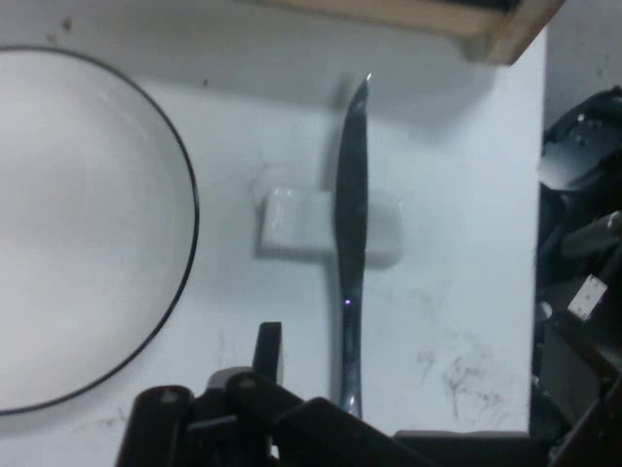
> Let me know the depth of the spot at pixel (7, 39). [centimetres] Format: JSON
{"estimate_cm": 32.5}
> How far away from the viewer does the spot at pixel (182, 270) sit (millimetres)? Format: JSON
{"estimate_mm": 287}
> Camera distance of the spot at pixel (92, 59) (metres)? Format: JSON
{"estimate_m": 0.299}
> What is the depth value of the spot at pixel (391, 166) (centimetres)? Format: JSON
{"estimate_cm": 31.5}
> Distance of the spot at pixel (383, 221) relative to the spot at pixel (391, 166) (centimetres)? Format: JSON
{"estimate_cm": 3.9}
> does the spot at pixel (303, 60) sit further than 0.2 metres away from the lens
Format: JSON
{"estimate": true}
